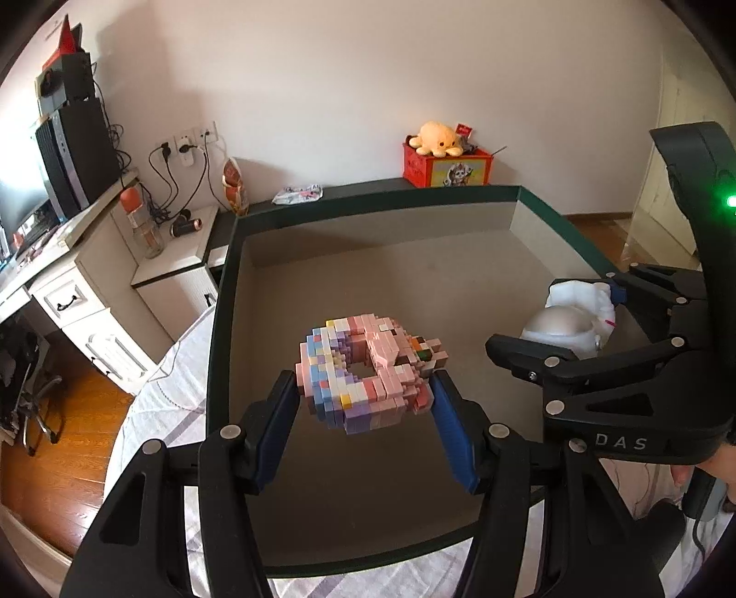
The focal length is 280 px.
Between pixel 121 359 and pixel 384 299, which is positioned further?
pixel 121 359

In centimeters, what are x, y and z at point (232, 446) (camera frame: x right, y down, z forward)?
(-3.6, 4.1, 6.7)

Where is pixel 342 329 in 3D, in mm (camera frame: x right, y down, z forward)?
(-8, 12, 124)

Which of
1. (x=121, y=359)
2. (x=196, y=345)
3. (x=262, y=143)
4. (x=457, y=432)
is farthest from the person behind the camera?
(x=262, y=143)

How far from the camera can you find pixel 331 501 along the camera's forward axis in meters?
0.12

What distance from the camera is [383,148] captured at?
104.8 centimetres

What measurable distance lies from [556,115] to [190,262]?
1.89 metres

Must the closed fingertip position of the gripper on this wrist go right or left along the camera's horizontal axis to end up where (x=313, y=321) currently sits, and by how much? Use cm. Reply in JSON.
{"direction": "left", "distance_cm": 3.3}

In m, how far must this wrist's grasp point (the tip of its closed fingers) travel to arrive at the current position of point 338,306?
0.09

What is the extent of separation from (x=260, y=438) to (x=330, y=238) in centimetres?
19.3

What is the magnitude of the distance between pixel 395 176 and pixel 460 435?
1236mm

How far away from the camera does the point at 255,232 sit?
21.5 cm

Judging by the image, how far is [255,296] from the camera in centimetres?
21.0

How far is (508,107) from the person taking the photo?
989 millimetres

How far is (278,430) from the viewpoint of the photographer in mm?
85

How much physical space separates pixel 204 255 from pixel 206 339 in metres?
0.73

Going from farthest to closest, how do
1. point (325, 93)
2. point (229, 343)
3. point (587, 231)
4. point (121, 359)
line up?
point (587, 231), point (325, 93), point (121, 359), point (229, 343)

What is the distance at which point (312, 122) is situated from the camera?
89.9 cm

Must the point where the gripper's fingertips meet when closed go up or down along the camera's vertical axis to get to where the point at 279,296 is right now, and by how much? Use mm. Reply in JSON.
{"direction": "up", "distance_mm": 40}

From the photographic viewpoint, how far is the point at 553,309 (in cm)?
12.6

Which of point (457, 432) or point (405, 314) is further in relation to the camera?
point (405, 314)

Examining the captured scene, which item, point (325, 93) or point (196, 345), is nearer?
point (196, 345)

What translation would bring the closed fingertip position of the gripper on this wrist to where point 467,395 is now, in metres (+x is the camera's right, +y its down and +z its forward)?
(0.063, 0.020, 0.023)

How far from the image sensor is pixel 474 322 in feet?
0.64

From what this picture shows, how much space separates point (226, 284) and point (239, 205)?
3.081ft

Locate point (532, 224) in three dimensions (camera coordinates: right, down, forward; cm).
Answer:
(17.3, -7.9, 24.1)

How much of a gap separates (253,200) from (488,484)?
1195 mm
